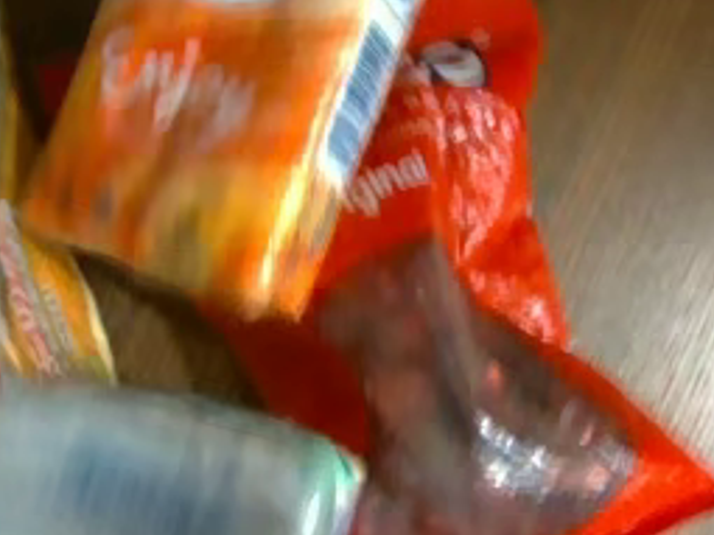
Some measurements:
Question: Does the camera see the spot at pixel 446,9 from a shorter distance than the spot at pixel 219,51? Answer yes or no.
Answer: No.

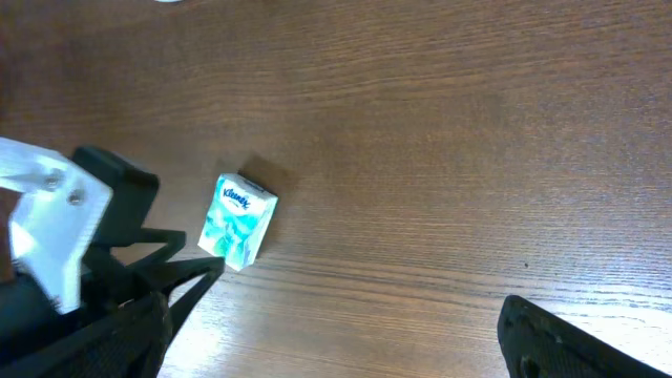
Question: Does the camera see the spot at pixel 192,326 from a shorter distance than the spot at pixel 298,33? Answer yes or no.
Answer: No.

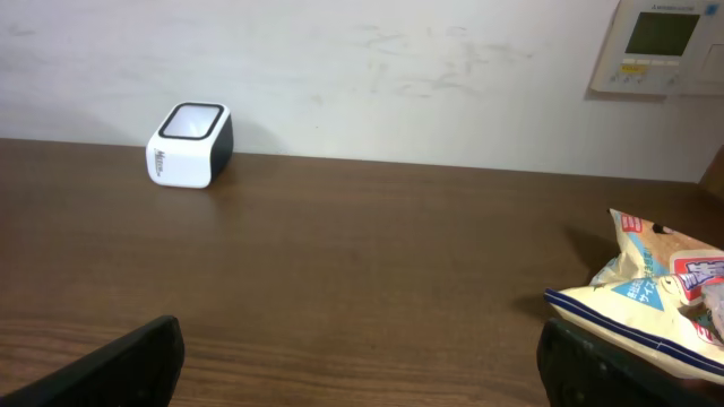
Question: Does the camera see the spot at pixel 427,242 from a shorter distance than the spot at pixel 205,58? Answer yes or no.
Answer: Yes.

